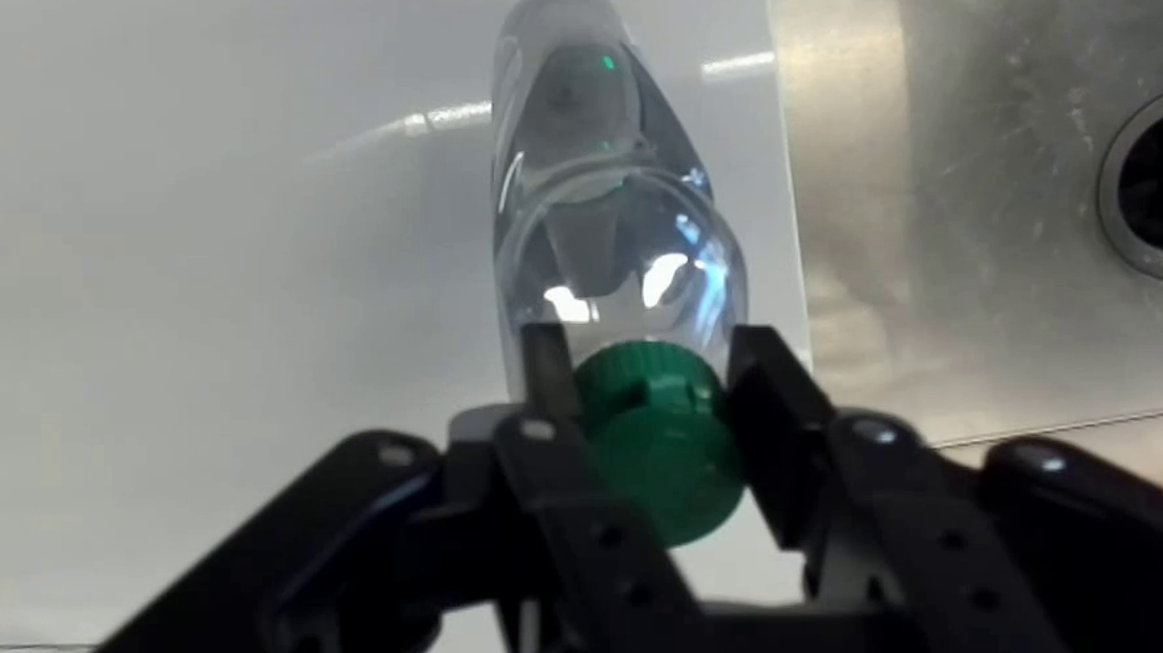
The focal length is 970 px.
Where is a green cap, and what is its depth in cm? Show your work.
Location: (664, 456)
Edges: (635, 341), (685, 543)
Span in the image = sqrt((685 - 635)^2 + (543 - 341)^2) = 208 px
Actual span ≈ 3.5 cm
Distance from the camera = focal length * actual span / span in the image = 970 * 3.5 / 208 = 16.3 cm
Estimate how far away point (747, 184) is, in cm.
40.6
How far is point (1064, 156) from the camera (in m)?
0.57
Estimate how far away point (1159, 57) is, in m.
0.56
